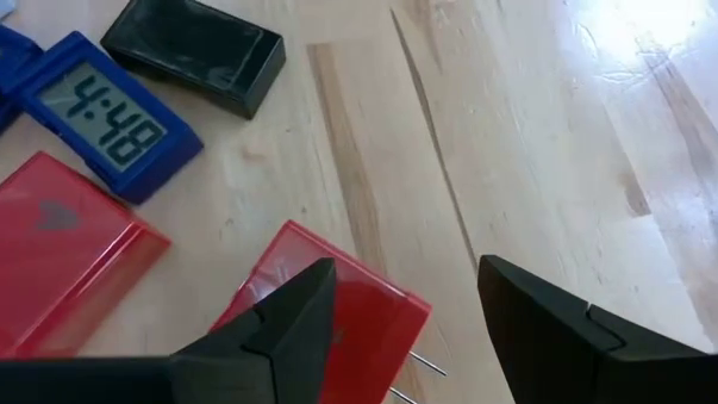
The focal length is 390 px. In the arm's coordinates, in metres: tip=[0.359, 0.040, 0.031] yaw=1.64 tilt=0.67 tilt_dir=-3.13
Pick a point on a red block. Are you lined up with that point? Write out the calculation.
Red block: pixel (80, 250)
Spot straight below the gripper: (410, 285)
Error right in the picture: about -0.101 m
Error up in the picture: about 0.009 m
Picture right, in the arm's axes = (cos(yaw), sin(yaw)) = (cos(1.64), sin(1.64)) = (-0.069, 0.998)
Picture up, in the arm's axes = (-sin(yaw), cos(yaw)) = (-0.998, -0.069)
Move = error right * picture right + error up * picture up = -0.101 * (-0.069, 0.998) + 0.009 * (-0.998, -0.069) = (-0.002, -0.101) m
Goal = tip + move = (0.359, 0.040) + (-0.002, -0.101) = (0.357, -0.061) m
Distance to move = sqrt((-0.002)^2 + (-0.101)^2) = 0.101 m
Lined up (within 0.02 m)? 0.101 >= 0.02, so no
